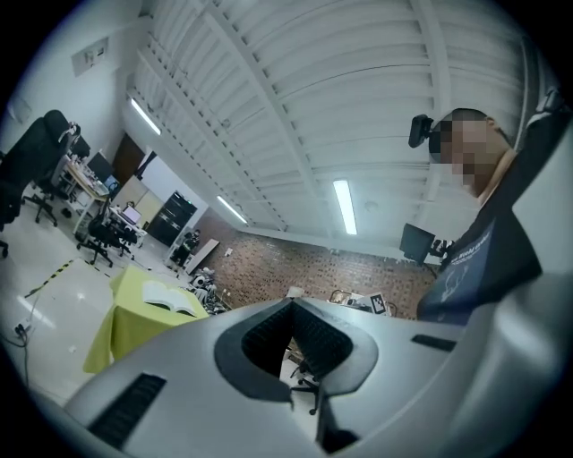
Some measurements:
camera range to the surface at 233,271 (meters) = 4.1
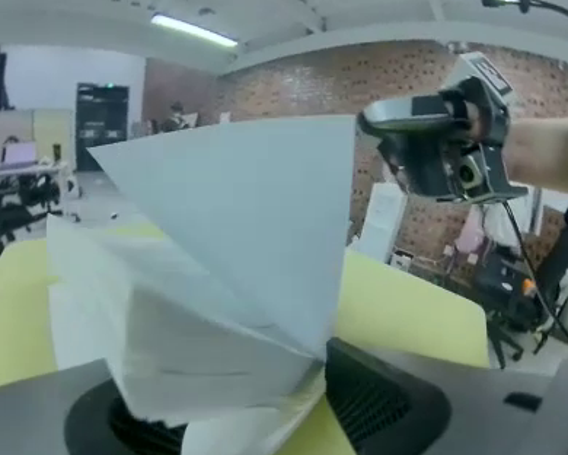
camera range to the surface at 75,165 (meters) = 5.7
